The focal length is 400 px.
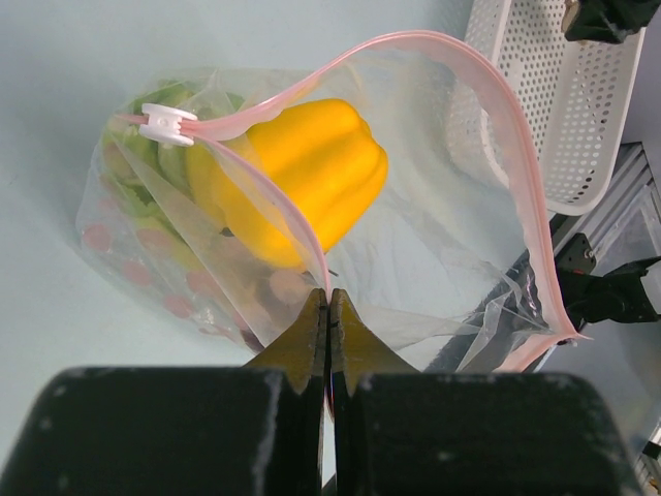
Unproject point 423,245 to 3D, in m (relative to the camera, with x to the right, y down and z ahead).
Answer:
(0.114, -0.008, 0.512)

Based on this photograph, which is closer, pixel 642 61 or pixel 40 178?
pixel 40 178

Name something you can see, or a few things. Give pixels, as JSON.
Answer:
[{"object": "white slider", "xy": [167, 124]}]

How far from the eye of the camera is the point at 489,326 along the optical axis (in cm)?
56.3

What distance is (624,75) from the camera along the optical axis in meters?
0.52

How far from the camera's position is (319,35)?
1.341 ft

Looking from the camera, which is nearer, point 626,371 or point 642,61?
point 642,61

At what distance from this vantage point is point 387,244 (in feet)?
1.60

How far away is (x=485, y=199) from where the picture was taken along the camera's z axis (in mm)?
535

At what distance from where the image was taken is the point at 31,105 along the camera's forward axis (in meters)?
0.31

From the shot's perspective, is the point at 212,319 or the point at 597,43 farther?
the point at 597,43

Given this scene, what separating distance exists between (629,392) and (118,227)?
2.892 feet

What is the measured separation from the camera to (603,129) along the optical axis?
0.53 meters

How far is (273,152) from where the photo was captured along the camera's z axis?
0.640 feet

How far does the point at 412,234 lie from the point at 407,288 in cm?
6.9

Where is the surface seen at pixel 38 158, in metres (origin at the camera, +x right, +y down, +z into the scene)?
(-0.233, -0.073, 0.315)

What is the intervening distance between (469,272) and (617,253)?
0.33 metres

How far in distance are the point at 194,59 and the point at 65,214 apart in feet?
0.57
